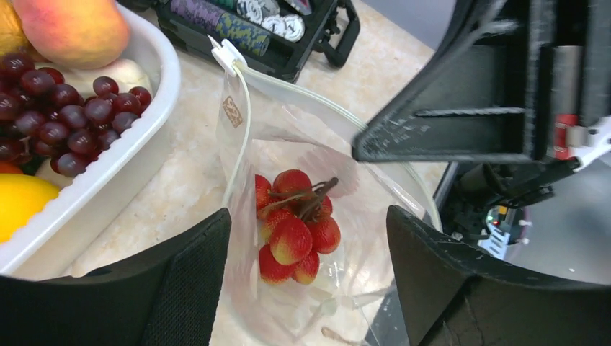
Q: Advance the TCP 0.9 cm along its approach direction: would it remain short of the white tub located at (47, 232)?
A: yep
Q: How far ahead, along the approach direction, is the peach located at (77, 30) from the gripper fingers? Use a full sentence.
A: In the pointing direction, the distance still to close between the jaws and the peach located at (77, 30) is 16.6 cm.
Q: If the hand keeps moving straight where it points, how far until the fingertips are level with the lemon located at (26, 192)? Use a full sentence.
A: The gripper's remaining advance to be level with the lemon located at (26, 192) is 5.3 cm.
